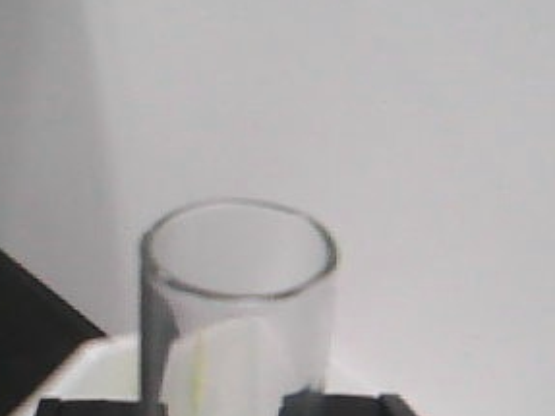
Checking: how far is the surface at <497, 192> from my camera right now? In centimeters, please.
~66.0 centimeters
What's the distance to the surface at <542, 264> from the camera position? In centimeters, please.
~64.5 centimeters
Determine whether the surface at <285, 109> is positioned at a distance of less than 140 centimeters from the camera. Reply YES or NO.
YES
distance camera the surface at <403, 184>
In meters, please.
~0.702 meters
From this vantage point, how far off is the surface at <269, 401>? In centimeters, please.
~10.6 centimeters
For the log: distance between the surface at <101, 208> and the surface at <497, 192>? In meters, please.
~0.382 meters
